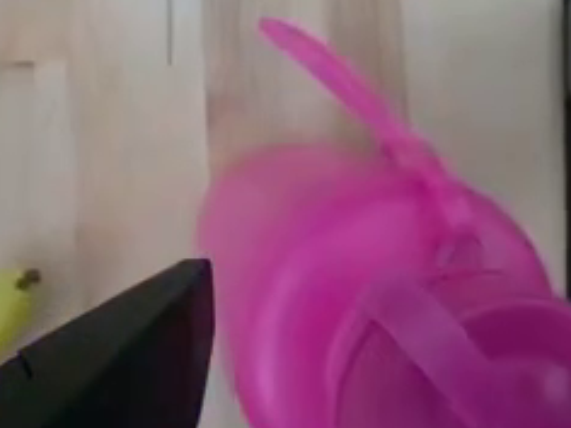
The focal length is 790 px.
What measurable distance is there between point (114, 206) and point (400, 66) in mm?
115

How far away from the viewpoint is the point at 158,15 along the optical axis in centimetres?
27.1

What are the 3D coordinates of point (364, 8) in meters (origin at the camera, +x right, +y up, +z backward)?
(0.029, 0.076, -0.283)

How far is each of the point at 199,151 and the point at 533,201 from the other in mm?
132

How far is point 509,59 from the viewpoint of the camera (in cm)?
29.5

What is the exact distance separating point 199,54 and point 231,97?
0.019 meters

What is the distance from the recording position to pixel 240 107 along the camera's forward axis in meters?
0.281

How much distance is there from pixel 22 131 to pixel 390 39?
0.436 feet

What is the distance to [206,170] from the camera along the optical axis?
0.283 metres

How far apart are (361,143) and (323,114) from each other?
18mm

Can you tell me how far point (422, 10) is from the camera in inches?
11.26

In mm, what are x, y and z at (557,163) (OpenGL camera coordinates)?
(109, 20, -305)

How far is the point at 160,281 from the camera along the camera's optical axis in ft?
0.320

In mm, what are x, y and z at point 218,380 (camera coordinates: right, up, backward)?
(-23, -60, -295)

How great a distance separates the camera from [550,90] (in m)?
0.300

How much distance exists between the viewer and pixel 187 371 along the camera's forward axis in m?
0.097

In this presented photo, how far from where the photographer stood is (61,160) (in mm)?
274
